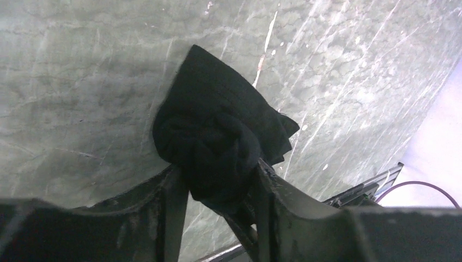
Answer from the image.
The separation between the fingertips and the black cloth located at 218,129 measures 2.7 centimeters.
